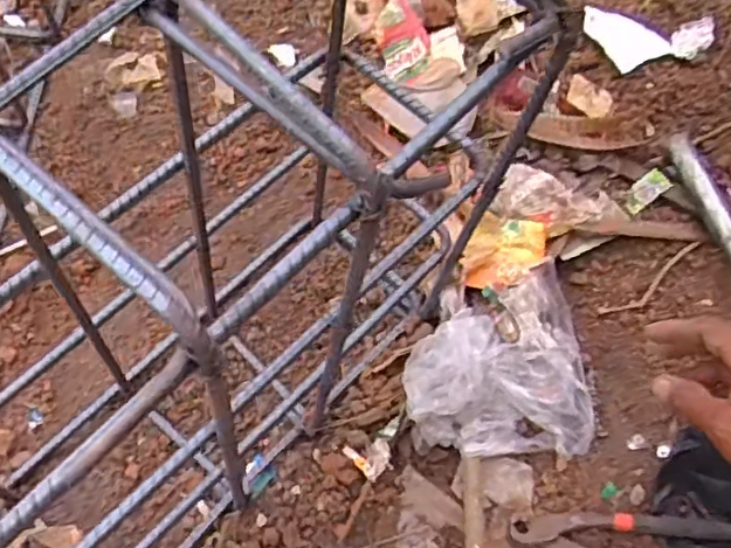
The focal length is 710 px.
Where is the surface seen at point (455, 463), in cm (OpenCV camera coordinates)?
(7.5, 16.2, 60.3)

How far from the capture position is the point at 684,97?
77.6 cm

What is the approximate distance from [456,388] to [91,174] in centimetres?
44.4

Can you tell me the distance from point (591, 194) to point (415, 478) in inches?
13.41

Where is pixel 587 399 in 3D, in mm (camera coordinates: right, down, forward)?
(197, 113, 641)

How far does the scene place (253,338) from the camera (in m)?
0.670

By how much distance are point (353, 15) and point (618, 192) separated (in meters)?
0.360

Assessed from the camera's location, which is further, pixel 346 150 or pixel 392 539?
pixel 392 539

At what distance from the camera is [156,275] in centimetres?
28.7

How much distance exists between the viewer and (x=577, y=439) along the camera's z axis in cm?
62.3

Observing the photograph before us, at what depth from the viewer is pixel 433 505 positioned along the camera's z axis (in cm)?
59.9

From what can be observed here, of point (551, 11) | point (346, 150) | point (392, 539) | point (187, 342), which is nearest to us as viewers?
point (187, 342)

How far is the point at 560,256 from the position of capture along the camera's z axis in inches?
27.26

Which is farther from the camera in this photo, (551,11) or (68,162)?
(68,162)

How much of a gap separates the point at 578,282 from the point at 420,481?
25.1 cm

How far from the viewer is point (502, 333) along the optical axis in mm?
658

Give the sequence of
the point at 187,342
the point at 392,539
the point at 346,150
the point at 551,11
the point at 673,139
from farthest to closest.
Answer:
the point at 673,139 > the point at 392,539 > the point at 551,11 > the point at 346,150 > the point at 187,342

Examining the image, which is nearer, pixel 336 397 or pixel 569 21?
pixel 569 21

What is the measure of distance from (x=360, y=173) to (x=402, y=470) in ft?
1.233

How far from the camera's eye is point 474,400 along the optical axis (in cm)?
60.5

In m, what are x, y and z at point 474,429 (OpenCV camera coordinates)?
(0.091, 0.133, 0.606)

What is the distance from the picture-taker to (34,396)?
2.119ft

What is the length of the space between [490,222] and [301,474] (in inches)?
12.03
